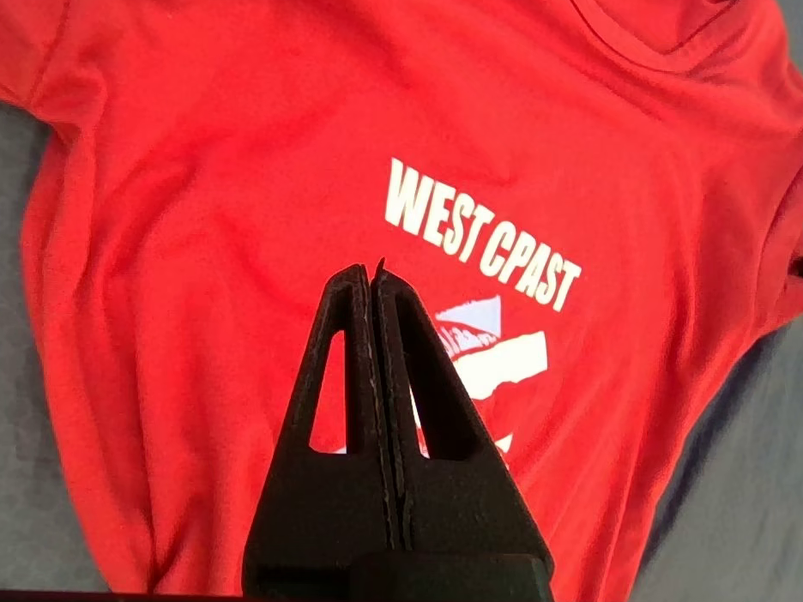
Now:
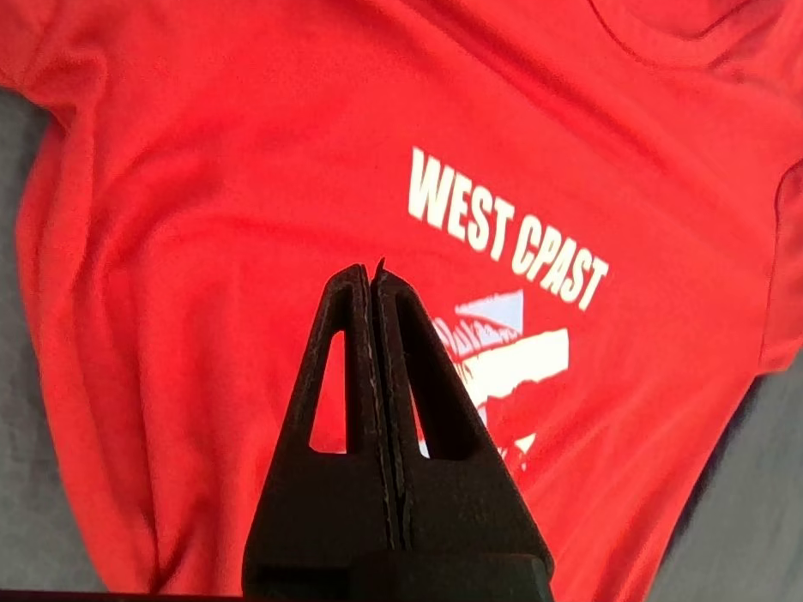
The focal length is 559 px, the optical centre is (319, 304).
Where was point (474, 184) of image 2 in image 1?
[457, 191]
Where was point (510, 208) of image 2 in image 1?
[490, 214]
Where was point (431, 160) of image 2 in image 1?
[410, 169]
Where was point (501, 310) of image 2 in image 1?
[479, 315]
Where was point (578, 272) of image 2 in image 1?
[552, 275]
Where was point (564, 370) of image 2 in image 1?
[542, 372]
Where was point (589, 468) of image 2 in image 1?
[573, 468]
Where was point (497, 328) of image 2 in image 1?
[475, 333]
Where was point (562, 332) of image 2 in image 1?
[539, 334]
